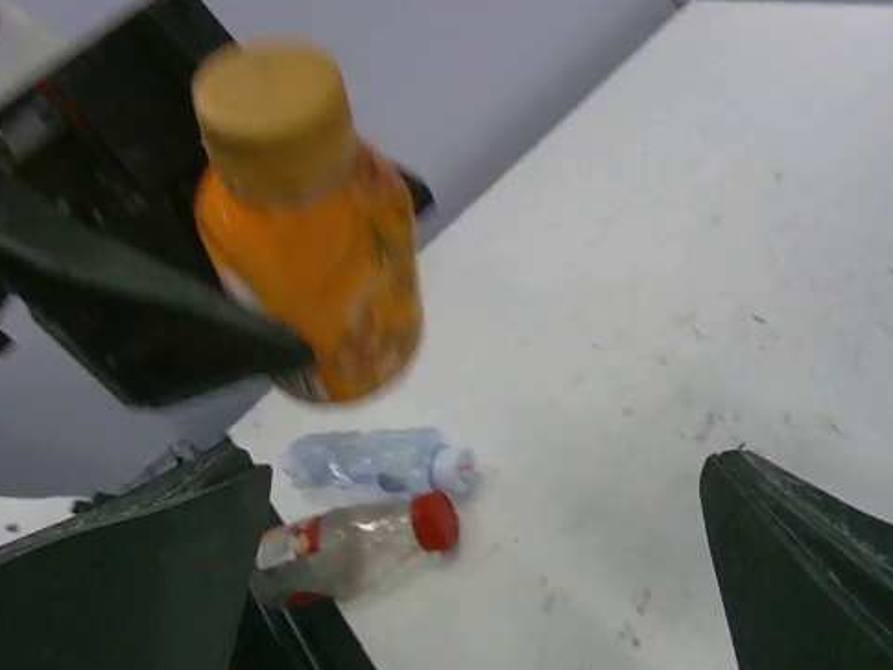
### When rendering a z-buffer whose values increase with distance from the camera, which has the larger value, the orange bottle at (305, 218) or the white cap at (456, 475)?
The white cap.

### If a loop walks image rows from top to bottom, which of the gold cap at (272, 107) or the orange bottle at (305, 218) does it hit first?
The gold cap.

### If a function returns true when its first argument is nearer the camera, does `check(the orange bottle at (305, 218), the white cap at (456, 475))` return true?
Yes.

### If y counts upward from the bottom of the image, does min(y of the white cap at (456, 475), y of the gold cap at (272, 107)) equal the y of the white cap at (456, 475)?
Yes.

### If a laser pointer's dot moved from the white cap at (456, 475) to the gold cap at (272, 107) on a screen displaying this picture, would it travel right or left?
Left.

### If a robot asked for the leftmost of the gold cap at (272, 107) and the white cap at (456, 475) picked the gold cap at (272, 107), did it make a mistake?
No.

